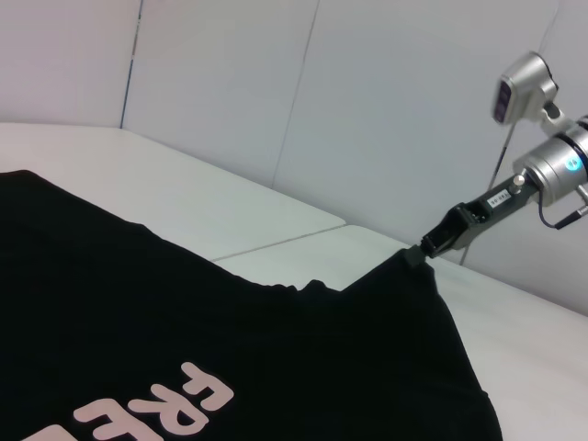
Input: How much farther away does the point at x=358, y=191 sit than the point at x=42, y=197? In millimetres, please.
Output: 276 millimeters
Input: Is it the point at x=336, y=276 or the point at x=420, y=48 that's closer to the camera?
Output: the point at x=336, y=276
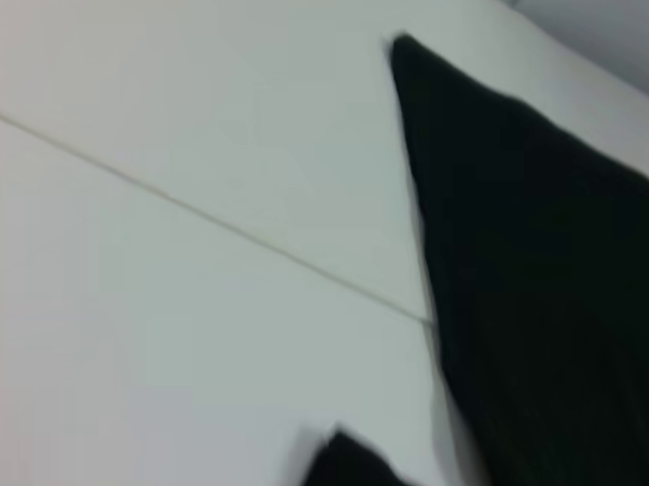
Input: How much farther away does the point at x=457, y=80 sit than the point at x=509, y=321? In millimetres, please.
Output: 205 millimeters
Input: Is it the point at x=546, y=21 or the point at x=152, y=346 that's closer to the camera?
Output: the point at x=152, y=346
